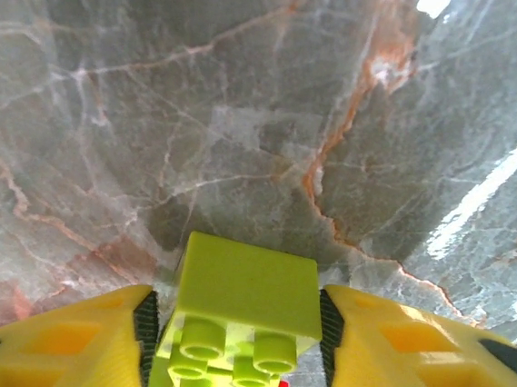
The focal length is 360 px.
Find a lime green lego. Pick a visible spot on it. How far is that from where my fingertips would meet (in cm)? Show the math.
Where the fingertips would meet: pixel (237, 299), depth ≈ 9.3 cm
Lime green lego: pixel (245, 316), depth ≈ 7.3 cm
Forward = object depth - fingertip depth = 7.3 - 9.3 = -2.0 cm
Right of the fingertips ≈ 0.2 cm
Down from the fingertips ≈ -0.4 cm
Total distance = sqrt(forward^2 + right^2 + down^2) = sqrt((-2.0)^2 + 0.2^2 + (-0.4)^2) = 2.0 cm
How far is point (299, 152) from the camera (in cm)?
6.2
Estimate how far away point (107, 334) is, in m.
0.064
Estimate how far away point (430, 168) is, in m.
0.062
